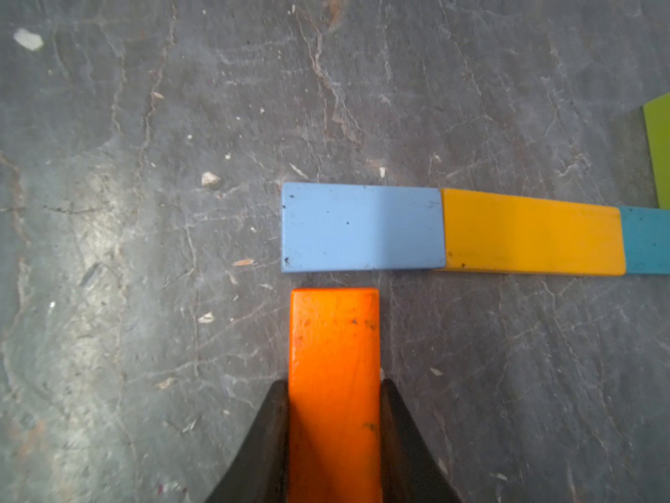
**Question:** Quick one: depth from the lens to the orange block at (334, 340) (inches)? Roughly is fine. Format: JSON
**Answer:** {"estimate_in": 3}

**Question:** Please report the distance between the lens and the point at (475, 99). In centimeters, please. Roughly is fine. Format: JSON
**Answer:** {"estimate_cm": 13}

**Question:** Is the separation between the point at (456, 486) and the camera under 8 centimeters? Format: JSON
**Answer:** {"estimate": false}

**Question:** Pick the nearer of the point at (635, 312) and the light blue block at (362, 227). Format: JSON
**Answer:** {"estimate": "light blue block at (362, 227)"}

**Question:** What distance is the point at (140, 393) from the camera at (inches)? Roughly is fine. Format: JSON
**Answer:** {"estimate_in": 4}

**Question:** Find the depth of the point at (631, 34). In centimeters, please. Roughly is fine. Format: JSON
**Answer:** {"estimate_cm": 17}

